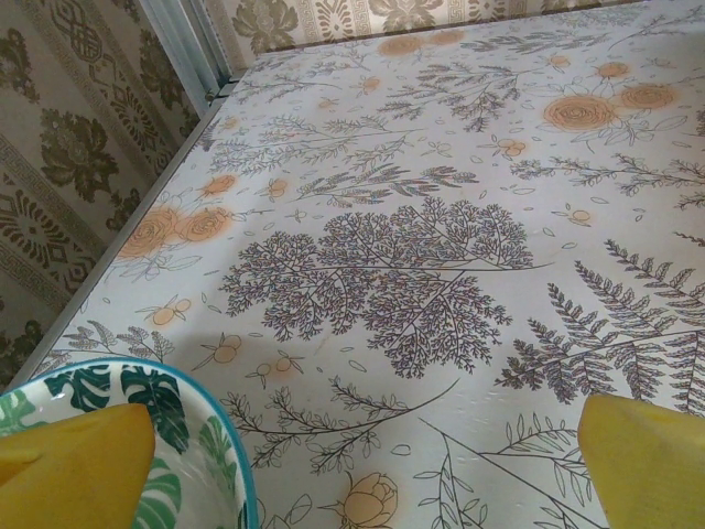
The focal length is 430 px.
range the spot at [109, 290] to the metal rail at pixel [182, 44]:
293 millimetres
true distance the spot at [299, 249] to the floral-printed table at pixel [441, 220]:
78 millimetres
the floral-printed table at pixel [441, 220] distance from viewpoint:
226 millimetres
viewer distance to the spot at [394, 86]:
332 millimetres
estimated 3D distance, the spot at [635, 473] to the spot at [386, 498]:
90 millimetres
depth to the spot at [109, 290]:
242 millimetres
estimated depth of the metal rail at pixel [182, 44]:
419 millimetres
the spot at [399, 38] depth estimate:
390 millimetres
